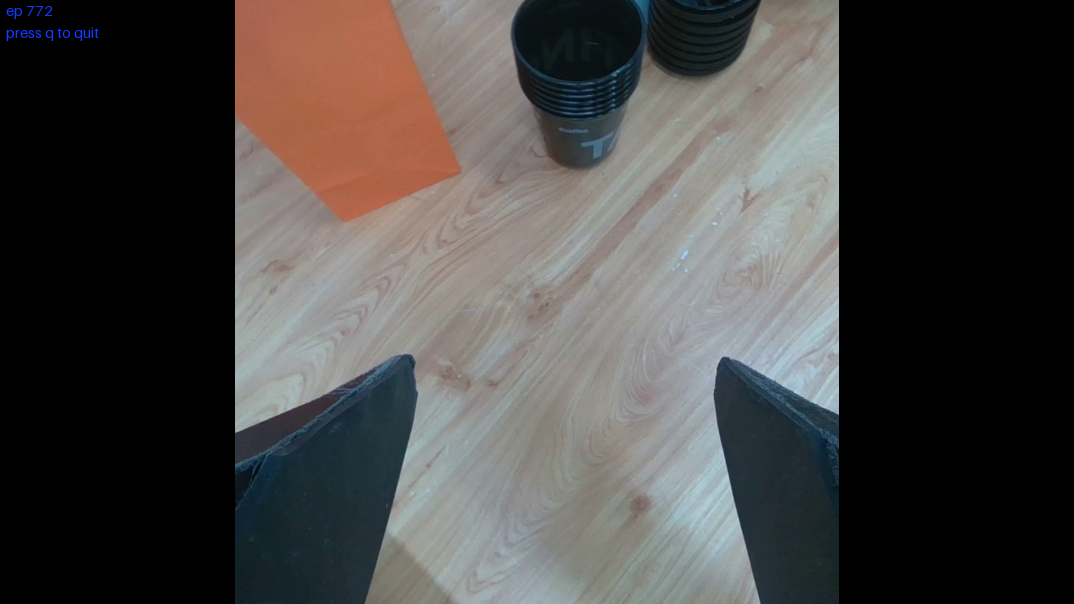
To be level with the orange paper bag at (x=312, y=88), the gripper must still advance 23.3 cm.
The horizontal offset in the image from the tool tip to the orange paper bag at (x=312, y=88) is 15.8 cm to the left.
